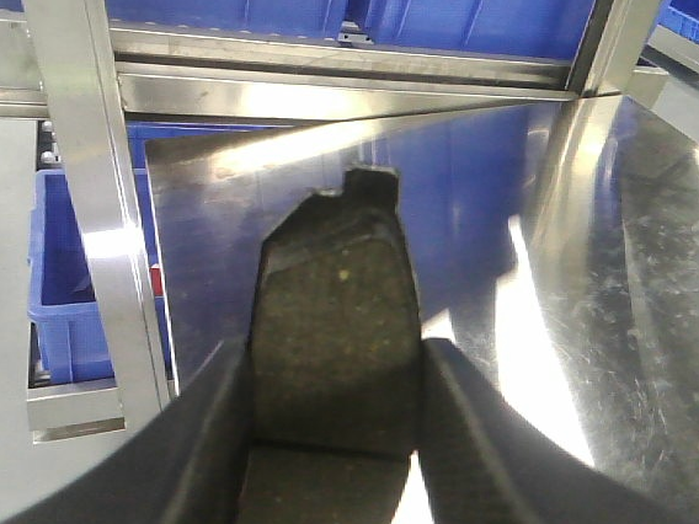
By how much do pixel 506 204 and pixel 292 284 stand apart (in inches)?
19.75

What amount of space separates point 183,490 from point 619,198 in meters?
0.614

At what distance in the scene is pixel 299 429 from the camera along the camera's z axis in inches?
4.57

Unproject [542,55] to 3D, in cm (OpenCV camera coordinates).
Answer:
(26.2, -28.2, 82.3)

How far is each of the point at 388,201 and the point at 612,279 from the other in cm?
45.0

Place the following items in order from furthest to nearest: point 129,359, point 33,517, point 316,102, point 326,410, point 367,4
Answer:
point 129,359 > point 367,4 > point 316,102 > point 326,410 > point 33,517

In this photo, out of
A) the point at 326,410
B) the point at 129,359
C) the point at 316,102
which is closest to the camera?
the point at 326,410

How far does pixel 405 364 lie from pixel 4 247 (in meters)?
1.879

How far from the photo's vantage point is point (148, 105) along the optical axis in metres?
0.586

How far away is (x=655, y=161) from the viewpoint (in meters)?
0.669

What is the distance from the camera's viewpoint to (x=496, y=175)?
620 mm

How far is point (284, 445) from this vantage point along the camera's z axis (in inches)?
4.61

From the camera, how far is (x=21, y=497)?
117.4cm

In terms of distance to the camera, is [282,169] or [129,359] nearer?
[282,169]

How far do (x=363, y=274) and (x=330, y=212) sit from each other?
1.3cm

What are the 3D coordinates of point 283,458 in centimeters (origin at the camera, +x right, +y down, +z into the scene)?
(-1.3, 3.7, 11.7)

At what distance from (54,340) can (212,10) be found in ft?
1.611

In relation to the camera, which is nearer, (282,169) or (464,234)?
(464,234)

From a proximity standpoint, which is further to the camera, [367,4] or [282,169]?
[367,4]

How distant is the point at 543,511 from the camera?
0.066 meters

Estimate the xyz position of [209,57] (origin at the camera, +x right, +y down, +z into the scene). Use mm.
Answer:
(-146, -214, 620)

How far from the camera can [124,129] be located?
0.585 meters

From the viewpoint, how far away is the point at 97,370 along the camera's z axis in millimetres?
906
